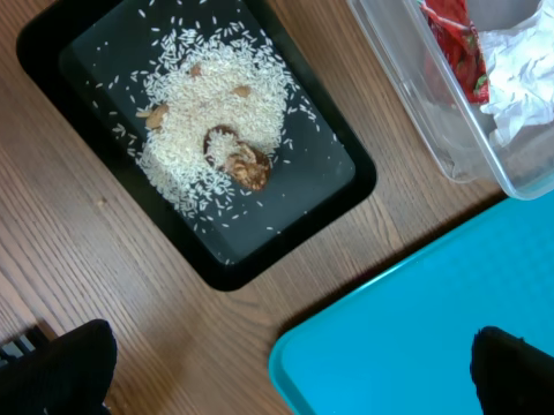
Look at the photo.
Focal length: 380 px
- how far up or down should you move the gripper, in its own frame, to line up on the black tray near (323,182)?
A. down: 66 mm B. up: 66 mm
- A
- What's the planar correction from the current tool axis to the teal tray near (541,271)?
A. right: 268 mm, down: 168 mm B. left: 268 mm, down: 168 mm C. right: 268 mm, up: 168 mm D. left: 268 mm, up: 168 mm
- A
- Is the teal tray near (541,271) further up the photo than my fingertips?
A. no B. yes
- B
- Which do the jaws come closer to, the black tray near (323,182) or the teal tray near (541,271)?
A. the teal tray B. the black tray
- B
